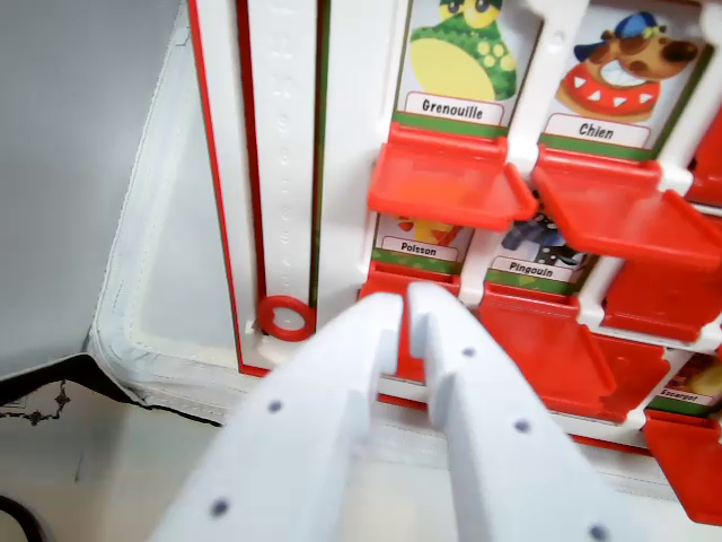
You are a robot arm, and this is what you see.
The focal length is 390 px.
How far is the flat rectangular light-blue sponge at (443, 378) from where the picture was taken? I don't see any flat rectangular light-blue sponge in this image.
Distance of the spot at pixel (111, 504) from camera < 10 in? True or false? true
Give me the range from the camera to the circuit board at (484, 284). I don't see a circuit board.
Can you estimate how far the spot at pixel (306, 142) is from the spot at pixel (278, 134)? 0.3 in
